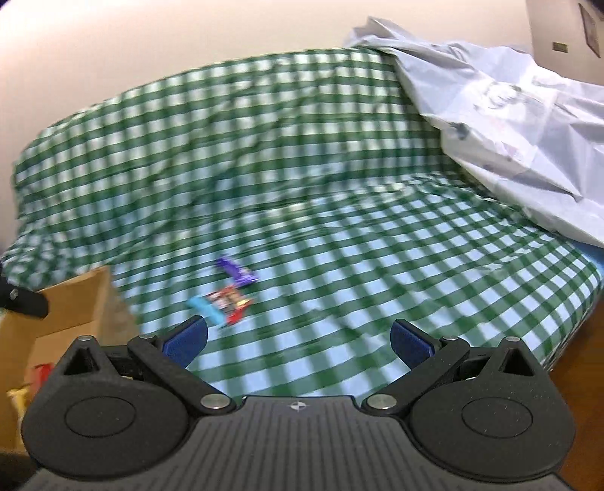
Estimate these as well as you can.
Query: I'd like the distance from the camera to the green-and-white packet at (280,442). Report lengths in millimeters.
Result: Green-and-white packet not found
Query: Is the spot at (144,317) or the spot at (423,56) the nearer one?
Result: spot at (144,317)
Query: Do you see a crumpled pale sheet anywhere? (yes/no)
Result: Yes
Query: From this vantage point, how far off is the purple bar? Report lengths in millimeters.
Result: 533
